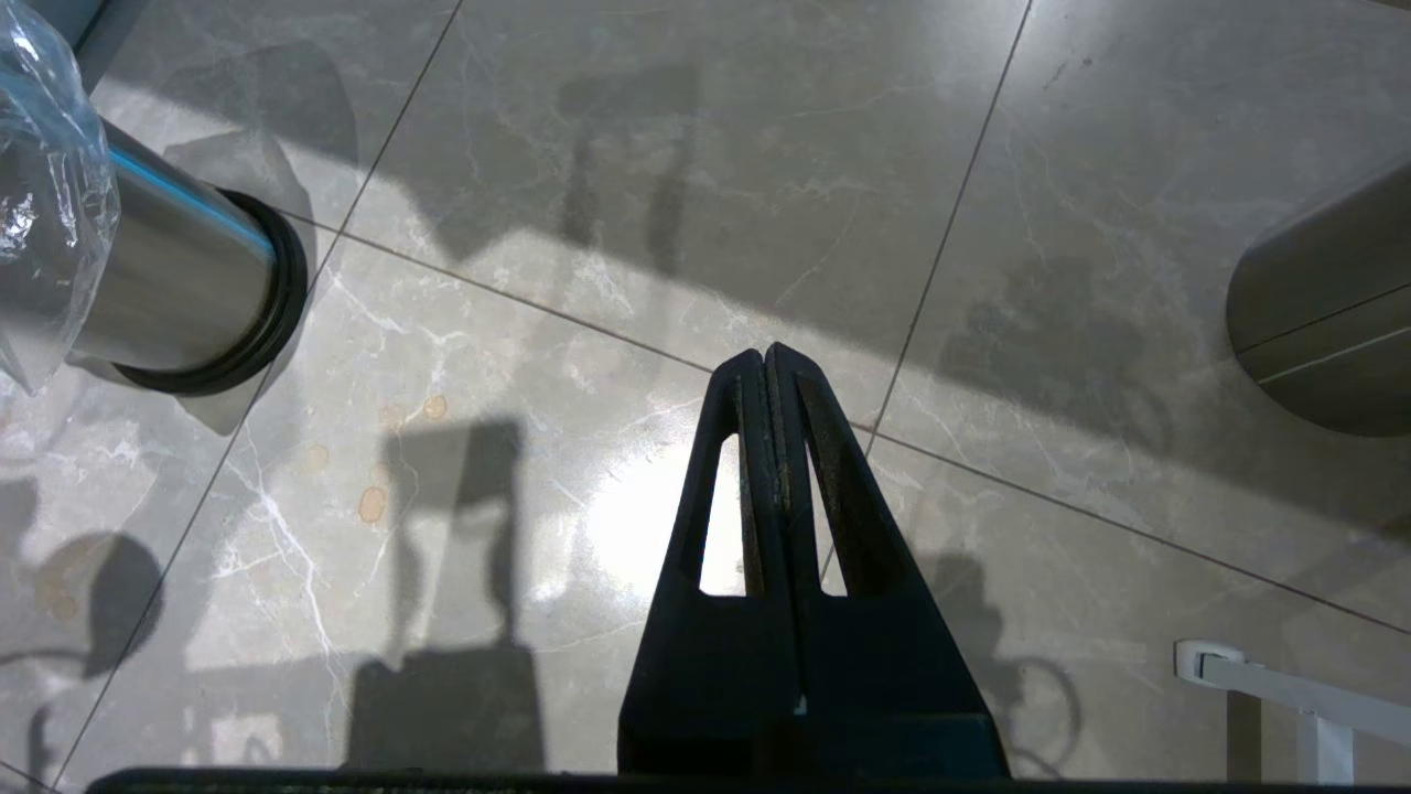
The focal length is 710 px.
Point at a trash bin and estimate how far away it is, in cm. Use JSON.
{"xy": [1320, 285], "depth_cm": 55.1}
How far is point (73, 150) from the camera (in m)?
0.480
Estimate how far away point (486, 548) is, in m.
0.661
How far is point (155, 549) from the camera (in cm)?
68.7
